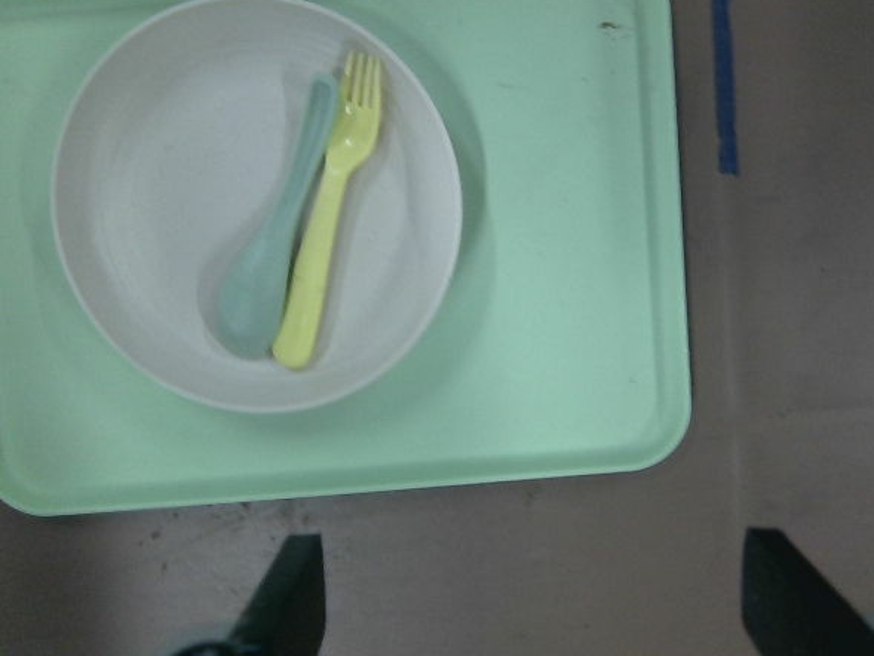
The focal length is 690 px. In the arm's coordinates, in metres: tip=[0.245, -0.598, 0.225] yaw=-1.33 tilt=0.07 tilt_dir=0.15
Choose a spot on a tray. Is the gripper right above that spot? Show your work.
Tray: pixel (549, 370)
Where the gripper would land: (499, 390)
Gap right in the picture ~ 0.026 m
Gap up in the picture ~ 0.010 m
Picture right, in the arm's axes = (cos(yaw), sin(yaw)) = (cos(-1.33), sin(-1.33)) = (0.238, -0.971)
Picture up, in the arm's axes = (-sin(yaw), cos(yaw)) = (0.971, 0.238)
Move = gap right * picture right + gap up * picture up = 0.026 * (0.238, -0.971) + 0.010 * (0.971, 0.238) = (0.016, -0.023) m
Target = tip + move = (0.245, -0.598) + (0.016, -0.023) = (0.261, -0.621) m
Distance to move = sqrt(0.016**2 + (-0.023)**2) = 0.028 m
Lined up (within 0.02 m)? 0.028 >= 0.02, so no
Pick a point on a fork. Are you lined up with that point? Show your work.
Fork: pixel (353, 135)
Where the gripper would land: (499, 390)
Gap right in the picture ~ -0.071 m
Gap up in the picture ~ 0.133 m
Picture right, in the arm's axes = (cos(yaw), sin(yaw)) = (cos(-1.33), sin(-1.33)) = (0.238, -0.971)
Picture up, in the arm's axes = (-sin(yaw), cos(yaw)) = (0.971, 0.238)
Move = gap right * picture right + gap up * picture up = -0.071 * (0.238, -0.971) + 0.133 * (0.971, 0.238) = (0.112, 0.101) m
Target = tip + move = (0.245, -0.598) + (0.112, 0.101) = (0.357, -0.497) m
Distance to move = sqrt(0.112**2 + 0.101**2) = 0.151 m
Lined up (within 0.02 m)? 0.151 >= 0.02, so no
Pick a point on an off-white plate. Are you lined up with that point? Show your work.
Off-white plate: pixel (175, 144)
Where the gripper would land: (499, 390)
Gap right in the picture ~ -0.163 m
Gap up in the picture ~ 0.132 m
Picture right, in the arm's axes = (cos(yaw), sin(yaw)) = (cos(-1.33), sin(-1.33)) = (0.238, -0.971)
Picture up, in the arm's axes = (-sin(yaw), cos(yaw)) = (0.971, 0.238)
Move = gap right * picture right + gap up * picture up = -0.163 * (0.238, -0.971) + 0.132 * (0.971, 0.238) = (0.089, 0.190) m
Target = tip + move = (0.245, -0.598) + (0.089, 0.190) = (0.334, -0.408) m
Distance to move = sqrt(0.089**2 + 0.190**2) = 0.210 m
Lined up (within 0.02 m)? 0.210 >= 0.02, so no
